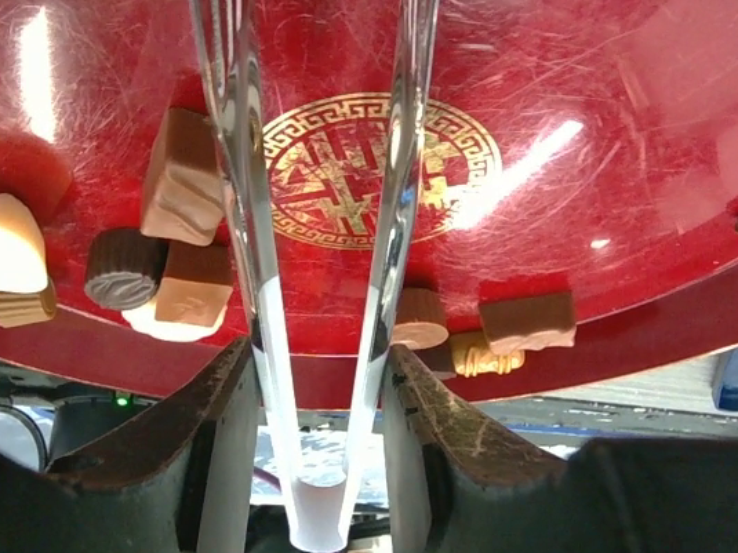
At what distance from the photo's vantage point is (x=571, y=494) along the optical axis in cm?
4.3

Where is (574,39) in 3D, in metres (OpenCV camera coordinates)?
(0.041, -0.048, 0.123)

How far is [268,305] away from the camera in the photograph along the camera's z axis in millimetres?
121

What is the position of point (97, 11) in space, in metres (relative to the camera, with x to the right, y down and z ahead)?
(-0.052, -0.051, 0.110)

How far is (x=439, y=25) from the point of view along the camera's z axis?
0.12m

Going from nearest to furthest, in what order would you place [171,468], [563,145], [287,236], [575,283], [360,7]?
[171,468]
[360,7]
[563,145]
[287,236]
[575,283]

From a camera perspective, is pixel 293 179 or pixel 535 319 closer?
pixel 293 179

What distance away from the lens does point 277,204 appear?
0.17m

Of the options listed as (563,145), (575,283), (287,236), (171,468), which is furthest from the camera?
(575,283)

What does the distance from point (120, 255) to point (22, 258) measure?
0.03 metres

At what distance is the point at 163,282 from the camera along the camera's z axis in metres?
0.18

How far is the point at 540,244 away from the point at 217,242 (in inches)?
4.10

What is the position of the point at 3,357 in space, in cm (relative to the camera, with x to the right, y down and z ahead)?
(-13.4, 3.0, 20.9)

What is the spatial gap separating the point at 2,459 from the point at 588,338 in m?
0.25

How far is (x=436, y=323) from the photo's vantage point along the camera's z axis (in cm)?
21.0

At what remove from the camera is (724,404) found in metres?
0.38

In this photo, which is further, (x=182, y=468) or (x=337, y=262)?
(x=337, y=262)

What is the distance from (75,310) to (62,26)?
0.15 m

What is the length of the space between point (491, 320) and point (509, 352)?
0.02m

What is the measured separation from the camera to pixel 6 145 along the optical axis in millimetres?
142

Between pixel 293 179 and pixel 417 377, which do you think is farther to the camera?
pixel 293 179

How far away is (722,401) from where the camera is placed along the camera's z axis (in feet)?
1.25

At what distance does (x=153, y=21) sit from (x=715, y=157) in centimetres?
14.1
